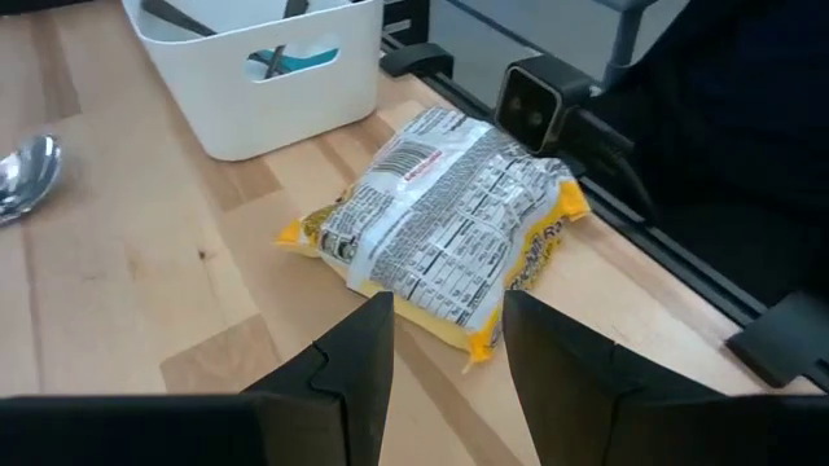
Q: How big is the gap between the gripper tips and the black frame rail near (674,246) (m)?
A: 0.182 m
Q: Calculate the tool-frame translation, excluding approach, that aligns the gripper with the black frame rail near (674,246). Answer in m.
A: 0.133 m right, 0.029 m down
